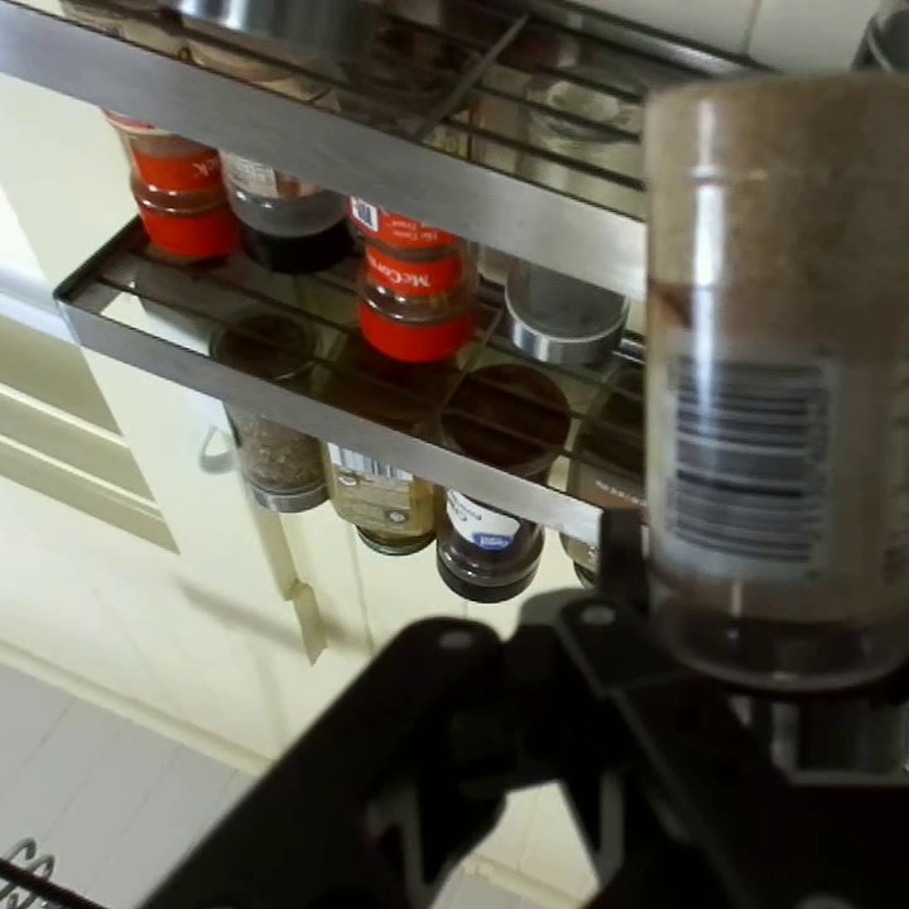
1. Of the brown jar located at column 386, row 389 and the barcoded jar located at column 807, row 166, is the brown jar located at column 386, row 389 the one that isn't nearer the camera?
Yes.
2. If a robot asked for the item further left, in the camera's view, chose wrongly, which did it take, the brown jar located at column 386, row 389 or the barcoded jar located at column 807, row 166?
The barcoded jar.
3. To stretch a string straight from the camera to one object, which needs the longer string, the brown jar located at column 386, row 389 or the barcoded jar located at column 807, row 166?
The brown jar.
